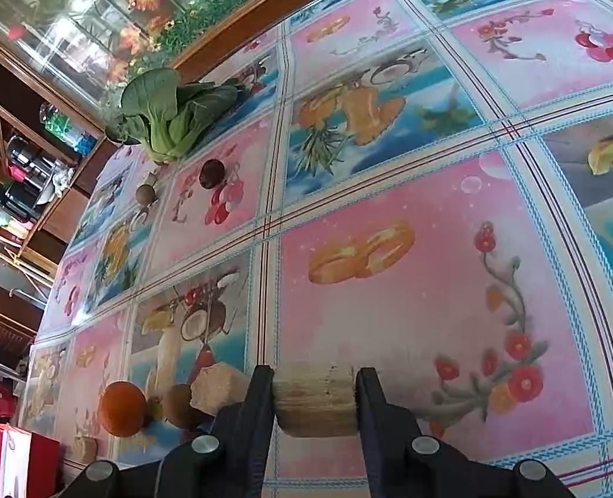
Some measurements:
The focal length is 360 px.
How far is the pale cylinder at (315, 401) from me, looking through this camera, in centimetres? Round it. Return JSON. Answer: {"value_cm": 10}
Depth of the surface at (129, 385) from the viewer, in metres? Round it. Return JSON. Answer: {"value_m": 0.18}
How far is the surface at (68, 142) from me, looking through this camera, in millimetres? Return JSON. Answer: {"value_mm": 1176}
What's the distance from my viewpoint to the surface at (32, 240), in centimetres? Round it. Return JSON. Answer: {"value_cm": 162}
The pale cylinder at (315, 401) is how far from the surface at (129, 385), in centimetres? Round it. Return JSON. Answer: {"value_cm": 14}
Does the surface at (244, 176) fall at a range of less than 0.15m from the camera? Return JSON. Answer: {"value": false}
